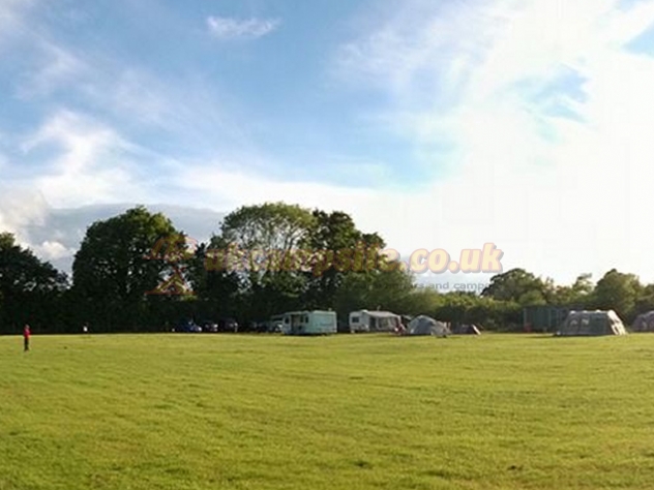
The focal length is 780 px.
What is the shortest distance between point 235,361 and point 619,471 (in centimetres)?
1889

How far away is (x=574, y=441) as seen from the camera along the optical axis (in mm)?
9963

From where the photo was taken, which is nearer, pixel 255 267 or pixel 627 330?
pixel 627 330

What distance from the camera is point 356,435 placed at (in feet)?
35.2

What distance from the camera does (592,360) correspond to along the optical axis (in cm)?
2505

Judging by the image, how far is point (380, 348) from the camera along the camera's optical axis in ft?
118

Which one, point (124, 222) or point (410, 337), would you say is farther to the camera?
point (124, 222)

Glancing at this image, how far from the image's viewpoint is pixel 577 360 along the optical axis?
82.7 feet

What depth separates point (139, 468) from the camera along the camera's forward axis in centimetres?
884

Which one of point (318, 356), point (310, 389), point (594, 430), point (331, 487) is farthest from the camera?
point (318, 356)

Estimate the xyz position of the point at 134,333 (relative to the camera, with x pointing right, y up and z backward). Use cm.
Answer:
(-1685, -773, -6811)

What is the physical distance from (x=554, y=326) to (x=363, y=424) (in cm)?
6004

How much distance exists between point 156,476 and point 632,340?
37462 mm

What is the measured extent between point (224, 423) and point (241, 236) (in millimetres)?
67717

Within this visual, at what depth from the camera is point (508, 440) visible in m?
10.1

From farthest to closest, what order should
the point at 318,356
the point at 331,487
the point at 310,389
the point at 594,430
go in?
the point at 318,356
the point at 310,389
the point at 594,430
the point at 331,487

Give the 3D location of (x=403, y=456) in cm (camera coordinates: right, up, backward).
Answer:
(91, -253, -931)

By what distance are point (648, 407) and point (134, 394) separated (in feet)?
31.9

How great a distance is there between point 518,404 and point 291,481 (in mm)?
6721

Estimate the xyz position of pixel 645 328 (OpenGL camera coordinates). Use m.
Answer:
(27.05, -7.09, -66.55)

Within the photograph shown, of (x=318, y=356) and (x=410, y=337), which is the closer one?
(x=318, y=356)

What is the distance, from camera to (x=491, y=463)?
347 inches

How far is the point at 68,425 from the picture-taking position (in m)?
11.8
